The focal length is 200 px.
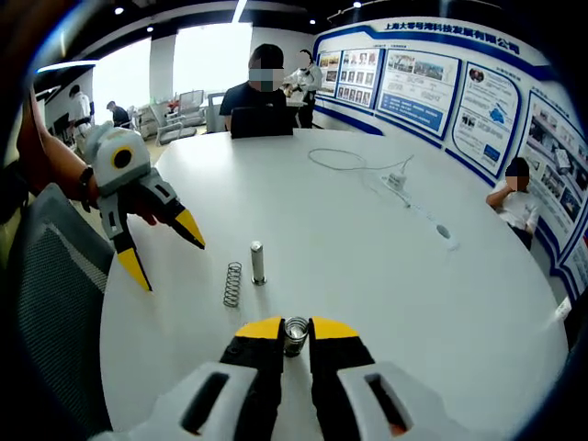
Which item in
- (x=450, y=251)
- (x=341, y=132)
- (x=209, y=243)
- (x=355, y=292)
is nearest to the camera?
(x=355, y=292)

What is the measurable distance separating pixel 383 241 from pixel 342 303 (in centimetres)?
13.5

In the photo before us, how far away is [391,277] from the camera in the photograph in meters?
0.230

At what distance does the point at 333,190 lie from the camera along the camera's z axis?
0.378 m

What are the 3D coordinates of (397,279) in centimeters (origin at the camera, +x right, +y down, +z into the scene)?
(13.3, 7.1, 22.7)

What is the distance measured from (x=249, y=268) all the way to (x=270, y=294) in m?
0.042

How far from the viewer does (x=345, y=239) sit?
0.276 meters

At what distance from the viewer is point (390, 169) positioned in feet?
1.744

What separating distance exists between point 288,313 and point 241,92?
1.085 metres

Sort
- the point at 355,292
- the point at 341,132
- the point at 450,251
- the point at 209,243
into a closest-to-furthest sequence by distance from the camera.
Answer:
the point at 355,292 < the point at 209,243 < the point at 450,251 < the point at 341,132

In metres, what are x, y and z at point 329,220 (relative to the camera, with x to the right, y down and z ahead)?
(0.050, -0.010, 0.305)

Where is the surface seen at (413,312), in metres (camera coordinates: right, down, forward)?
(0.143, 0.106, 0.189)

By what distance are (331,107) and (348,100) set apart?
63.3 cm

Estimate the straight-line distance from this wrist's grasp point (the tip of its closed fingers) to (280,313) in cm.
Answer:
6.6

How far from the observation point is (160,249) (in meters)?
0.218

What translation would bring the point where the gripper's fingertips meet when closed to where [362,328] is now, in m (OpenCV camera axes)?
(0.064, 0.046, 0.050)

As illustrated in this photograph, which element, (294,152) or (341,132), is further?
(341,132)

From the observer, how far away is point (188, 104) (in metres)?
2.425

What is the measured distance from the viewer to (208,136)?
2.015ft

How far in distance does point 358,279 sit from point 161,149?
3.717m

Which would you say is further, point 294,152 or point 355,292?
point 294,152

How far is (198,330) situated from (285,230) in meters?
0.176

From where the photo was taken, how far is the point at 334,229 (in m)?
0.290

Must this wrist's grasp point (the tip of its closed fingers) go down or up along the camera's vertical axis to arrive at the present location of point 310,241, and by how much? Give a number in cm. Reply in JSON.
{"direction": "up", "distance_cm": 4.2}

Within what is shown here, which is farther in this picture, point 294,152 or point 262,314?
point 294,152

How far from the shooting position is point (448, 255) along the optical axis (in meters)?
0.270

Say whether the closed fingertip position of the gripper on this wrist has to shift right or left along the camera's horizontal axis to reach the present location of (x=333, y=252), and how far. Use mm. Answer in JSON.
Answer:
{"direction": "right", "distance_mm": 45}
